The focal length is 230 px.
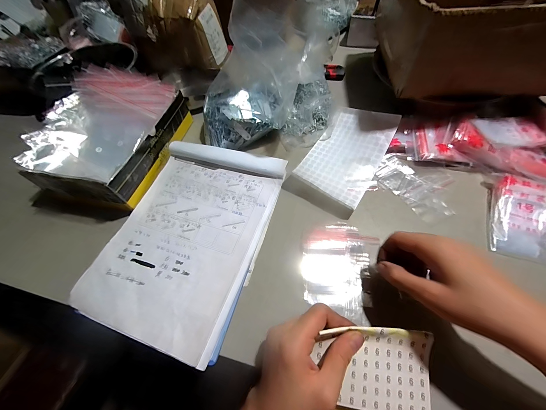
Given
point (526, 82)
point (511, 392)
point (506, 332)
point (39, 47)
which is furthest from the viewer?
point (39, 47)

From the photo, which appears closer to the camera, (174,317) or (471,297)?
(471,297)

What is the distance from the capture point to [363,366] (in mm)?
236

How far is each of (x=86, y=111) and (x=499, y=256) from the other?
0.715 metres

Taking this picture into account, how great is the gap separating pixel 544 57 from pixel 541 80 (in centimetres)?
4.1

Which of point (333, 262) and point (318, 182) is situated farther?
point (318, 182)

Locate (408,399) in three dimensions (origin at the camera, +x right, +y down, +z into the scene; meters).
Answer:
(0.137, 0.196, 0.232)

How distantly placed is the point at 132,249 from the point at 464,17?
550 mm

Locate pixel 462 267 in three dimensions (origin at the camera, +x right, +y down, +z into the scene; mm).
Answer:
(165, 54, 200)

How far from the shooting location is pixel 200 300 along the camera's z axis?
29.4 cm

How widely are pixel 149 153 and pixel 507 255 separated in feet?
1.834

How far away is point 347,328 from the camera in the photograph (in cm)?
22.5

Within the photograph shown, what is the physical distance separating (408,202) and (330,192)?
12.1cm

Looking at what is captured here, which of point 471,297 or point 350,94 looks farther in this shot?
point 350,94

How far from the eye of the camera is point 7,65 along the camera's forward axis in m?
0.591

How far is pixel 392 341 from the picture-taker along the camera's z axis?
0.241 metres

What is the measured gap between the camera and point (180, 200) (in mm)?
389

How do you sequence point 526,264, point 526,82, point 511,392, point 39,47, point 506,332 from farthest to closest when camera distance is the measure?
point 39,47 > point 526,82 > point 526,264 > point 511,392 > point 506,332

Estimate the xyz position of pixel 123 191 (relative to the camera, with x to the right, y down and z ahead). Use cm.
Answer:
(-23.3, -2.1, 35.8)

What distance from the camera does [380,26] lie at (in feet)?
1.608

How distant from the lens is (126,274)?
32.6 centimetres

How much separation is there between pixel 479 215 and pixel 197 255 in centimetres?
42.1

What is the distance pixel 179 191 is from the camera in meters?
0.396
